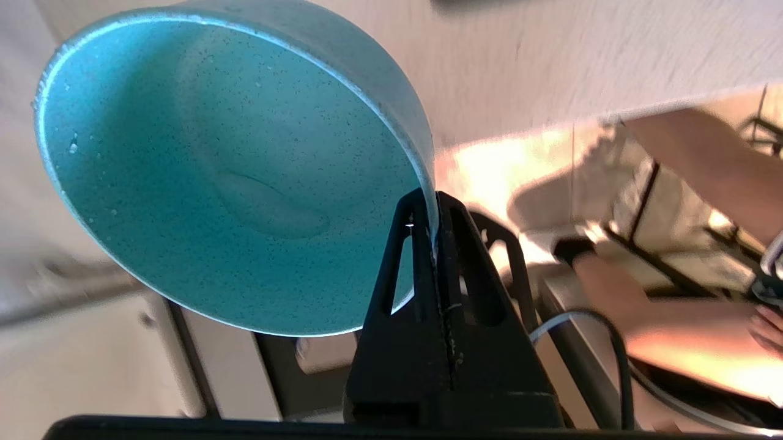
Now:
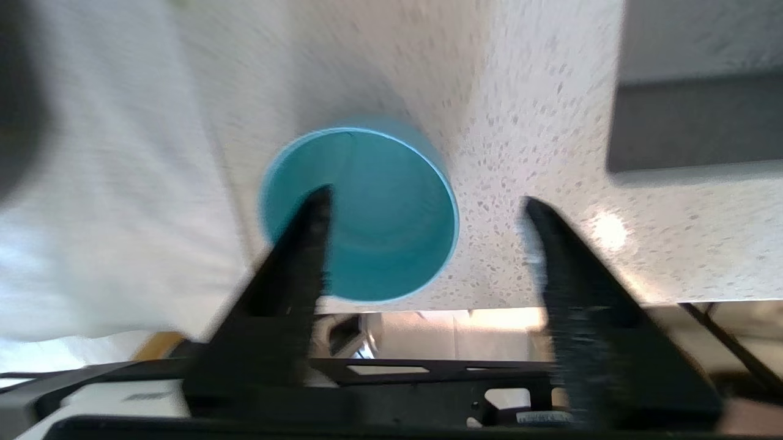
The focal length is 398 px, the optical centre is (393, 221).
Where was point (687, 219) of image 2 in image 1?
[514, 44]
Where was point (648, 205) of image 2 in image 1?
[476, 34]
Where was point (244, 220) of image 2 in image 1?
hidden
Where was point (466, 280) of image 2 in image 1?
hidden
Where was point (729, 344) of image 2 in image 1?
[655, 263]
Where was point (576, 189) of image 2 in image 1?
[409, 25]
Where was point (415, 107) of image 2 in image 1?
out of view
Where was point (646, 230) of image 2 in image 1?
[482, 61]
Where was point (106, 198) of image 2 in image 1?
out of view
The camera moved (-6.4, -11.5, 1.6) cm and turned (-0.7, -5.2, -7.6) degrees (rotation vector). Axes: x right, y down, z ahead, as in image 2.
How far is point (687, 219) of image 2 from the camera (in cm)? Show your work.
Same point in image 1: (514, 44)
Lens distortion: small
Without the rotation = (514, 44) rotated by (0.7, 5.2, 7.6) degrees = (579, 53)
Disparity in y = 53 − 219 = -166 px
Pixels from centre = 53 − 221 = -168 px
Depth = (focal length × move down − pixels from centre × move ahead) / disparity = (398 × (-11.5) − (-168) × 1.6) / (-166) = (-4577 − (-268.8)) / (-166) = -4308.2 / (-166) = 26.0 cm
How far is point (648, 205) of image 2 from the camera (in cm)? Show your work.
Same point in image 1: (476, 34)
Lens distortion: small
Without the rotation = (476, 34) rotated by (0.7, 5.2, 7.6) degrees = (540, 38)
Disparity in y = 38 − 205 = -167 px
Pixels from centre = 38 − 221 = -183 px
Depth = (focal length × move down − pixels from centre × move ahead) / disparity = (398 × (-11.5) − (-183) × 1.6) / (-167) = (-4577 − (-292.8)) / (-167) = -4284.2 / (-167) = 25.7 cm
